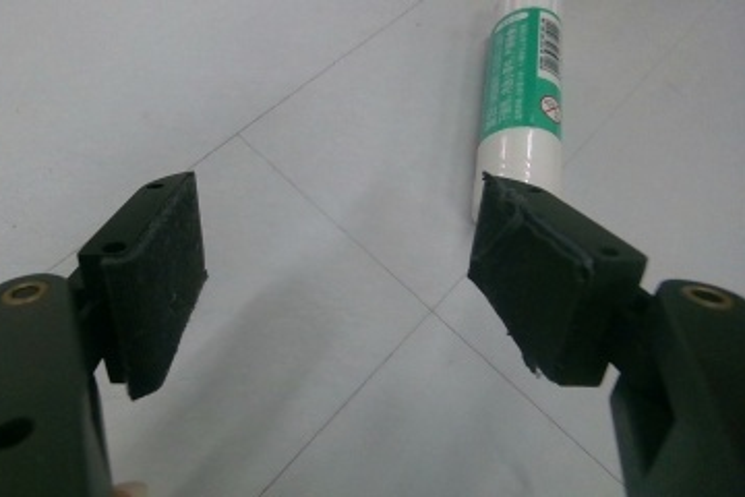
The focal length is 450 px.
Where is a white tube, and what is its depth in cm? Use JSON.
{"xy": [520, 135], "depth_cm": 14.0}
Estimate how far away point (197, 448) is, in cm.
12.3
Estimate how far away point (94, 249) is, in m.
0.079
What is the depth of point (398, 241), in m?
0.150
